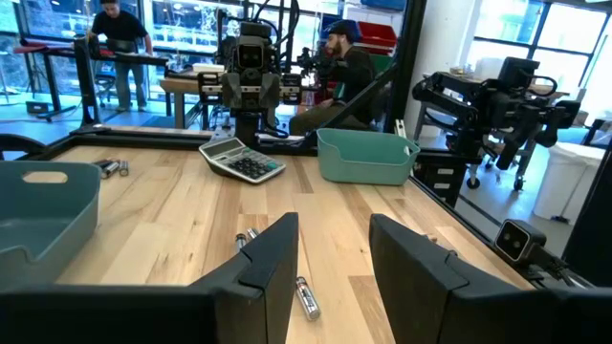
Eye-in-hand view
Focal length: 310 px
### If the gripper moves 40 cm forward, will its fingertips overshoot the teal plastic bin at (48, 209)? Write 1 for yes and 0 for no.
1

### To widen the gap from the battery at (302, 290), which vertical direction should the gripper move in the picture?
up

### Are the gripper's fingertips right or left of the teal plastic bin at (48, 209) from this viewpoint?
right

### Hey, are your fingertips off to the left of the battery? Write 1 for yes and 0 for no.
0

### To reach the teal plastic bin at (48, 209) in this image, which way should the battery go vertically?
up

